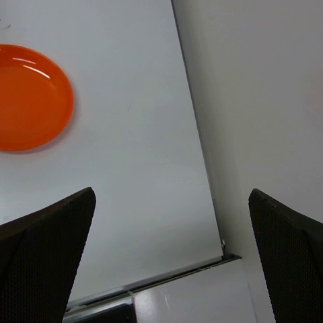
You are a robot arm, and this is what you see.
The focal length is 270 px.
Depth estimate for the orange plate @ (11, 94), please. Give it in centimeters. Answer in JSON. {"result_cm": 37.0}
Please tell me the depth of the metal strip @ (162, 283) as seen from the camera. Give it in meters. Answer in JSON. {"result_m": 0.388}
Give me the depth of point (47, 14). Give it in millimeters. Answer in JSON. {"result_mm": 413}
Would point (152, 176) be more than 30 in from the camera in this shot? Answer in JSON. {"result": false}
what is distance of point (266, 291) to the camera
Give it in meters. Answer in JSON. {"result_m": 0.389}
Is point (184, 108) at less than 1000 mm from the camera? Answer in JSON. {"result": true}
